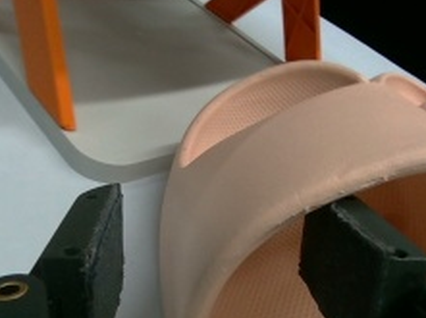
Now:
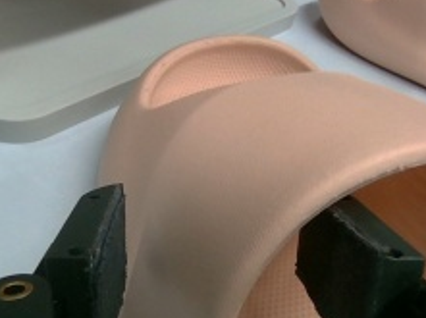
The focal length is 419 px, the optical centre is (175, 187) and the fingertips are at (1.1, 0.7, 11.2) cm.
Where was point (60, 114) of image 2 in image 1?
[143, 165]
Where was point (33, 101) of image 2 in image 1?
[122, 149]
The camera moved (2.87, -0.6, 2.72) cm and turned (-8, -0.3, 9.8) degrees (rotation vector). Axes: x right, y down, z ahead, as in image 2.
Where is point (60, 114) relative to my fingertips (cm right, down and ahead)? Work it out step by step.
In image 1: (143, 165)
Lens distortion: small
Without the rotation = (143, 165) rotated by (8, 0.3, -9.8) degrees = (136, 112)
Parallax in x = 136 − 60 = 76 px
Pixels from centre = 136 − 175 = -39 px
Depth = (focal length × move right − pixels from centre × move ahead) / parallax = (419 × 2.87 − (-39) × 2.72) / 76 = (1202.53 − (-106.08)) / 76 = 1308.61 / 76 = 17.2 cm
Right of the camera = (x − centre x) × depth / focal length = (60 − 175) × 17.2 / 419 = -4.7 cm
Down from the camera = (y − centre y) × depth / focal length = (114 − 187) × 17.2 / 419 = -3.0 cm
Offset = (right, down, depth) − fingertips = (-4.7, -3.0, 17.2) − (1.1, 0.7, 11.2) = (-5.8, -3.7, 6.0) cm
Would the fingertips close on that exact spot? no
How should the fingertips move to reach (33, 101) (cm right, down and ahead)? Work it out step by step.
In image 1: (122, 149)
Lens distortion: small
Without the rotation = (122, 149) rotated by (8, 0.3, -9.8) degrees = (112, 99)
Parallax in x = 112 − 33 = 79 px
Pixels from centre = 112 − 175 = -63 px
Depth = (focal length × move right − pixels from centre × move ahead) / parallax = (419 × 2.87 − (-63) × 2.72) / 79 = (1202.53 − (-171.36)) / 79 = 1373.89 / 79 = 17.4 cm
Right of the camera = (x − centre x) × depth / focal length = (33 − 175) × 17.4 / 419 = -5.9 cm
Down from the camera = (y − centre y) × depth / focal length = (101 − 187) × 17.4 / 419 = -3.6 cm
Offset = (right, down, depth) − fingertips = (-5.9, -3.6, 17.4) − (1.1, 0.7, 11.2) = (-7.0, -4.3, 6.2) cm
Would the fingertips close on that exact spot? no
